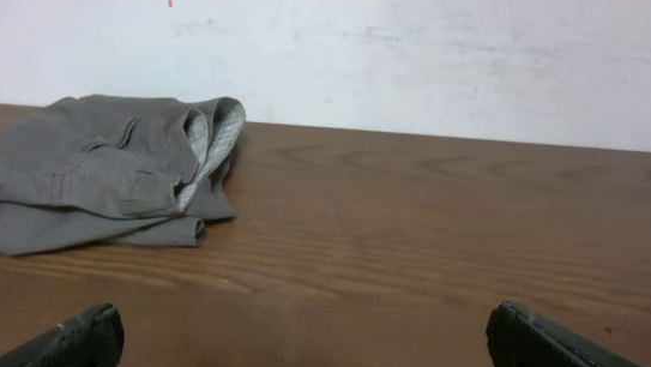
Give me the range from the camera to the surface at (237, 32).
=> Approximately 0.548 metres.
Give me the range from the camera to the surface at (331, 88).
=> Approximately 0.592 metres.
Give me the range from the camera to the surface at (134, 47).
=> Approximately 0.554 metres.
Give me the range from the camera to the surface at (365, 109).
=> Approximately 0.611 metres.
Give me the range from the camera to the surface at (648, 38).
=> Approximately 0.569 metres.
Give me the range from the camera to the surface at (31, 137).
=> Approximately 0.381 metres.
